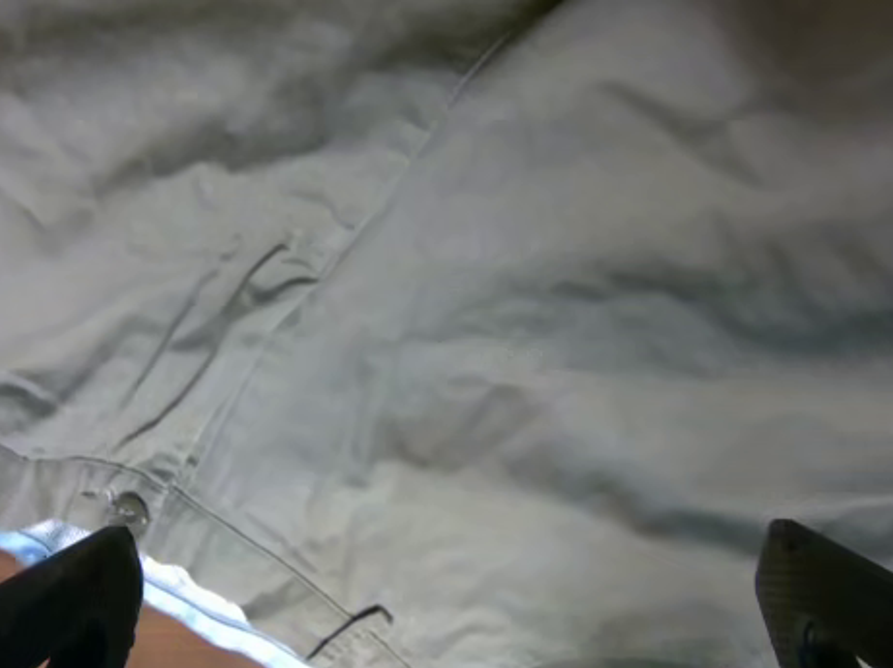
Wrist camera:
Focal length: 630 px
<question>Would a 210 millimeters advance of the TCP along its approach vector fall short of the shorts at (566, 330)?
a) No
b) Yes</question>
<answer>a)</answer>
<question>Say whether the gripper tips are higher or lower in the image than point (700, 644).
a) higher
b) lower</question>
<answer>a)</answer>
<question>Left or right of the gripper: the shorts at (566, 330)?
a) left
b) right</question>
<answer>b)</answer>
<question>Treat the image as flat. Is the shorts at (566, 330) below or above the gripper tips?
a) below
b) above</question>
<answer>b)</answer>
